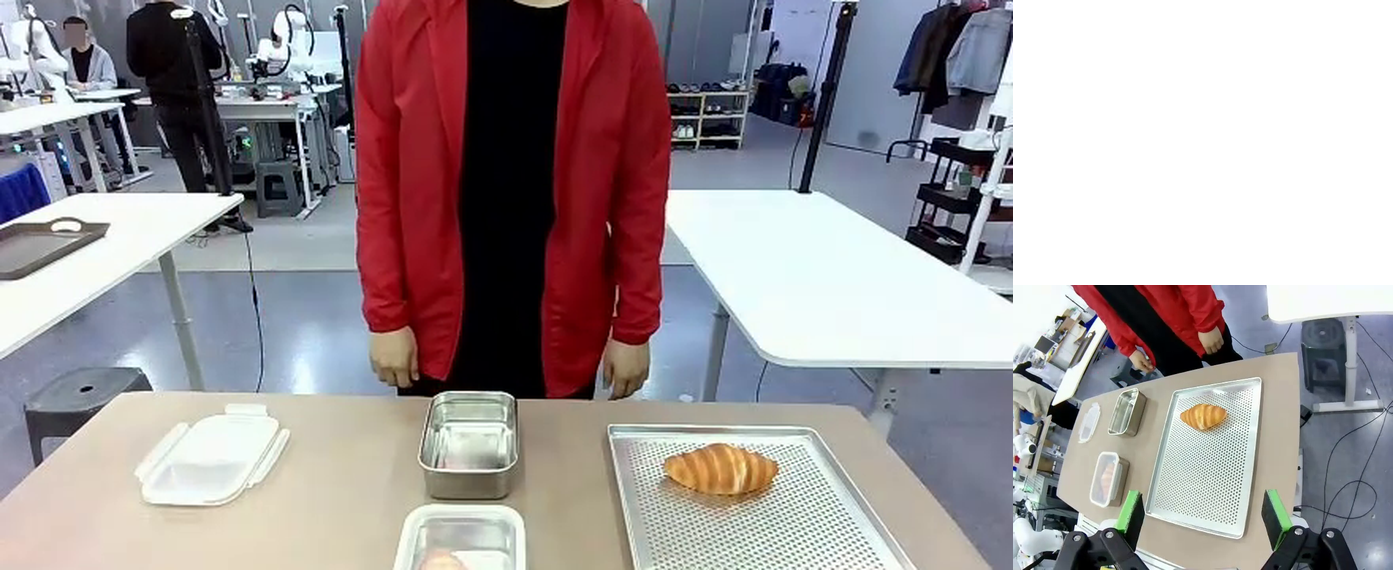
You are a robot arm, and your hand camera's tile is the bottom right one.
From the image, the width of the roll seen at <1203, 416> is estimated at 7.2 centimetres.
